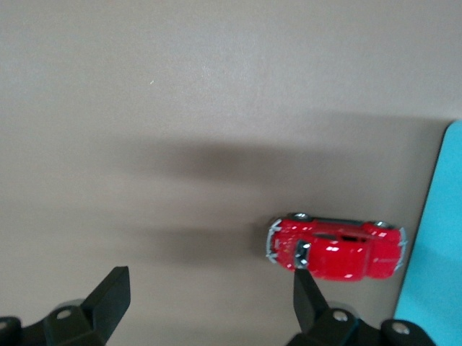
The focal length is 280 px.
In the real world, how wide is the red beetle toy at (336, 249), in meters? Around 0.051 meters across.
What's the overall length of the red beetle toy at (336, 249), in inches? close to 4.4 inches
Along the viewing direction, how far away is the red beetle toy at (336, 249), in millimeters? That's 214 millimeters.
